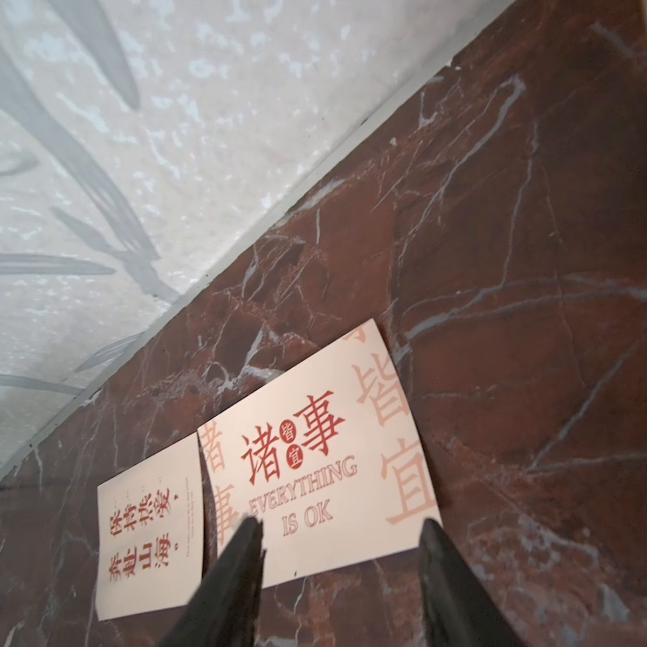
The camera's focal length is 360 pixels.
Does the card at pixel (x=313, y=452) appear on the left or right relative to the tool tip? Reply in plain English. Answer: Compared with the jaws, the card at pixel (x=313, y=452) is off to the left.
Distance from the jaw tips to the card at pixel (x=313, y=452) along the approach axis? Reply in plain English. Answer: The fingertips would come level with the card at pixel (x=313, y=452) after a forward move of 81 millimetres.
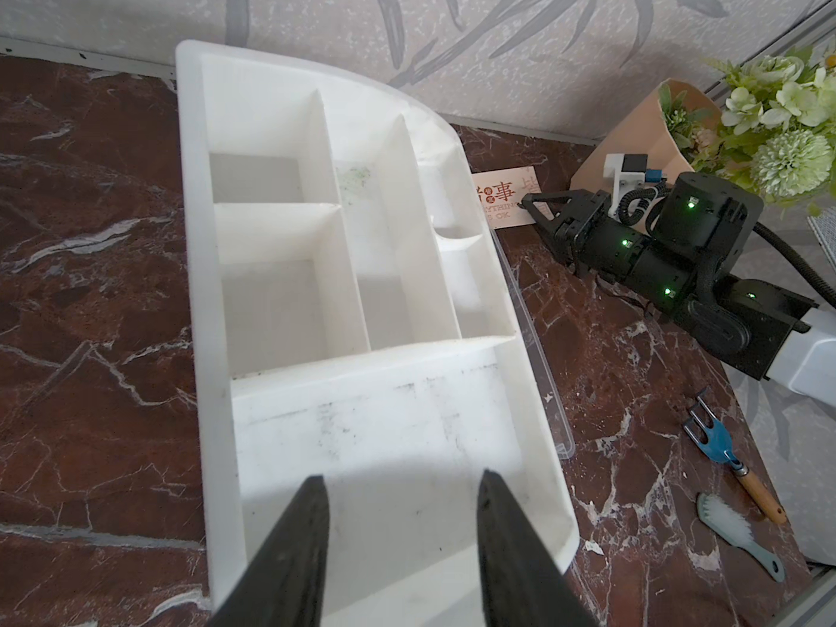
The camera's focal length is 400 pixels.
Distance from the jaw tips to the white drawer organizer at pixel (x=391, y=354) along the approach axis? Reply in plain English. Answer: The fingertips would come level with the white drawer organizer after a forward move of 72 millimetres.
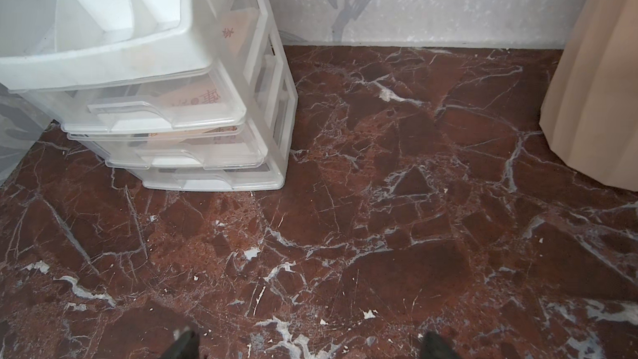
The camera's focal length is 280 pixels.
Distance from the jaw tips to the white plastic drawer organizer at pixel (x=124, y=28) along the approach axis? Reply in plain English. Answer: The fingertips would come level with the white plastic drawer organizer after a forward move of 234 millimetres.
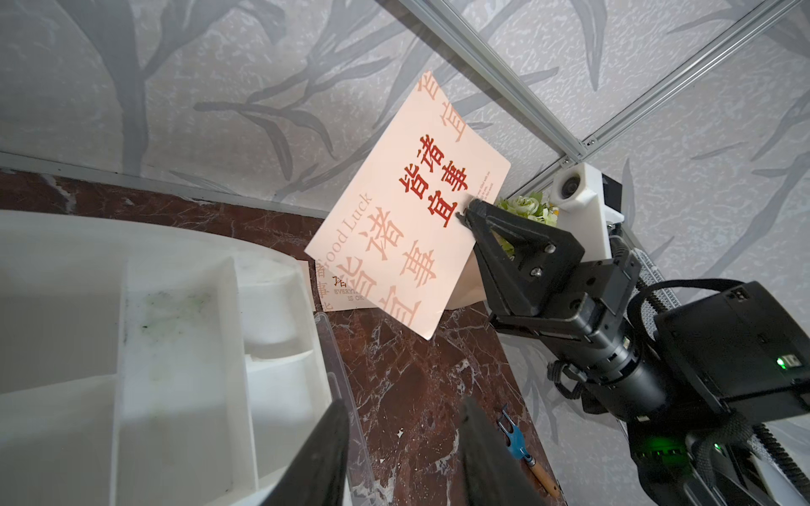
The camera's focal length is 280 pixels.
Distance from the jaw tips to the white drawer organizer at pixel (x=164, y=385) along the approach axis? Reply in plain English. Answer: The fingertips would come level with the white drawer organizer after a forward move of 54 millimetres.
